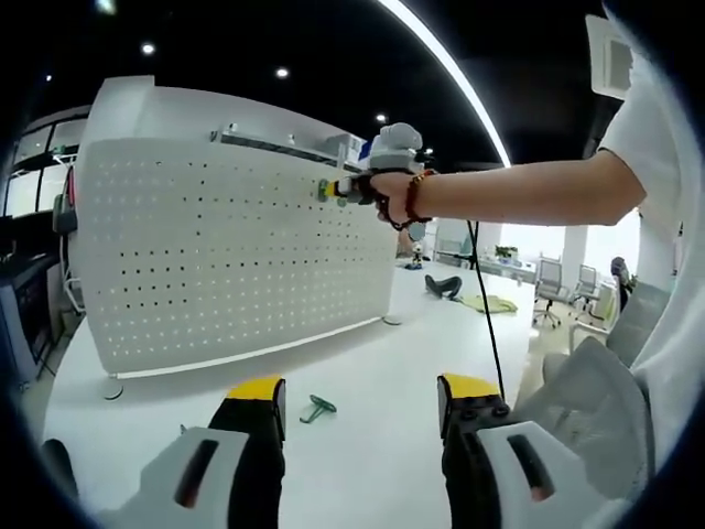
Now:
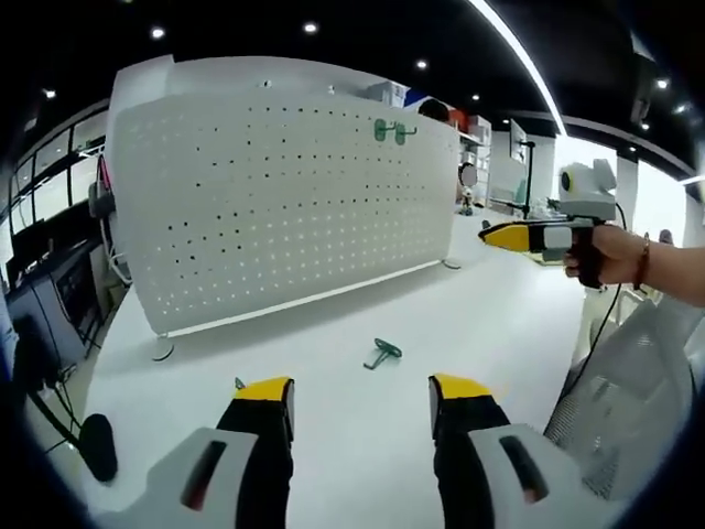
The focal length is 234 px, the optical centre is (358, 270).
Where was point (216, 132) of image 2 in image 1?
[171, 184]
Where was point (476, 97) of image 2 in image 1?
[430, 150]
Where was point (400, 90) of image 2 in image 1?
[356, 144]
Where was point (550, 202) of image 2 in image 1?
[498, 249]
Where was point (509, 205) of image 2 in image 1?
[456, 256]
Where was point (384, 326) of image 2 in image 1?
[321, 383]
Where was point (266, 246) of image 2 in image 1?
[209, 301]
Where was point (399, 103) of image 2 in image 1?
[354, 156]
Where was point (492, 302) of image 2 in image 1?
[431, 356]
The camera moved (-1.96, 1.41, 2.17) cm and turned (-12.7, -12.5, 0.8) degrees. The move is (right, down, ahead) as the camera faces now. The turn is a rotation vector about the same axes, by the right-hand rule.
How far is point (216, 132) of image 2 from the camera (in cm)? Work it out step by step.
Match in image 1: (171, 184)
Lens distortion: too large to triangulate
Depth by eye ≈ 23.6 cm
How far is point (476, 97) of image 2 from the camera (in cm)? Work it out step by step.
Match in image 1: (430, 150)
Lens distortion: too large to triangulate
Depth by eye ≈ 325.7 cm
